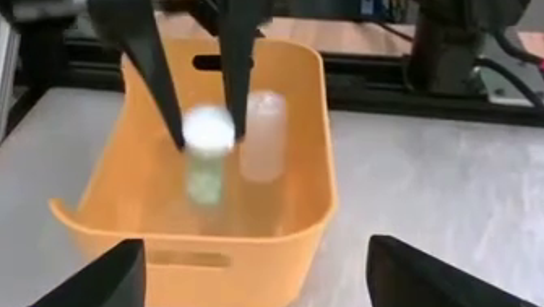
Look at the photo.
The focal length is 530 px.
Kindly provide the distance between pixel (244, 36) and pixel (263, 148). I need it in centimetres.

13.2 centimetres

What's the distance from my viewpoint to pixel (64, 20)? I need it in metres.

0.278 metres

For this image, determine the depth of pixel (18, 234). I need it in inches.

13.4 inches

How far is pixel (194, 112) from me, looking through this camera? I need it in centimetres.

25.4 centimetres

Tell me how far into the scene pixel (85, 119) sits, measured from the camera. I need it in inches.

17.8 inches

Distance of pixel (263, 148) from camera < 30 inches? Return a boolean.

true

